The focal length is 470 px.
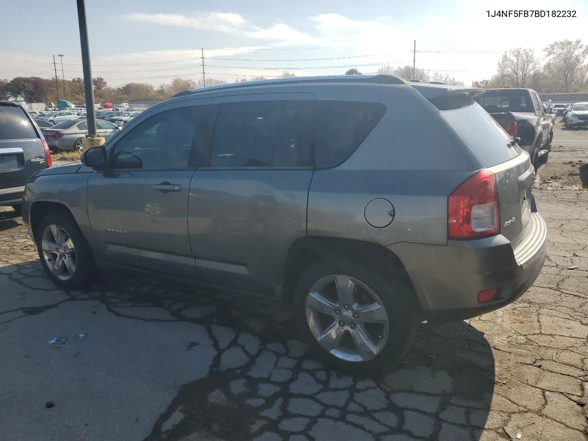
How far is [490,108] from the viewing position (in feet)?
39.0

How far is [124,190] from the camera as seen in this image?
13.5 feet

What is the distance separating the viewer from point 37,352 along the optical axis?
351 cm

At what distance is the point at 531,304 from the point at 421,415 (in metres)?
2.06

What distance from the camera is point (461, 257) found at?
104 inches

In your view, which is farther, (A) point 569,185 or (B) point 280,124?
(A) point 569,185

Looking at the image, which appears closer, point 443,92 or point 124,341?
point 443,92

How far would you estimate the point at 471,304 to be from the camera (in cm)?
276

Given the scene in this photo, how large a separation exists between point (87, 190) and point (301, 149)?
2.29 m

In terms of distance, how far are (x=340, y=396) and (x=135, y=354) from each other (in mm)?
1565

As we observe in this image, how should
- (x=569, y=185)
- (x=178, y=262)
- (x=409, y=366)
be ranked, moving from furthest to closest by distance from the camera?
(x=569, y=185)
(x=178, y=262)
(x=409, y=366)

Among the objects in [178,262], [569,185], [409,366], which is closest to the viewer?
[409,366]

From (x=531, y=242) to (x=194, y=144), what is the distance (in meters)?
2.60

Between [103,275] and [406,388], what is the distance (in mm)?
3592

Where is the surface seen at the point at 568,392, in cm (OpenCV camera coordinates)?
(171, 107, 291)

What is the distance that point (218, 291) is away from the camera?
381 cm

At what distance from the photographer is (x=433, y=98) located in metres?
2.98

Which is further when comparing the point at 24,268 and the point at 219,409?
the point at 24,268

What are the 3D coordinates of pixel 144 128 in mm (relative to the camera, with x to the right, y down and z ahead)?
(-1314, -809, 4117)

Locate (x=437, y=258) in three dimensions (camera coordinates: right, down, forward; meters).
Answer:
(0.83, 0.22, 2.71)

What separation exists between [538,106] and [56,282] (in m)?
12.4

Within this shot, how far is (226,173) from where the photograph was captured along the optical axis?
139 inches

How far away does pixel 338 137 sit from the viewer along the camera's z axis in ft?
10.3
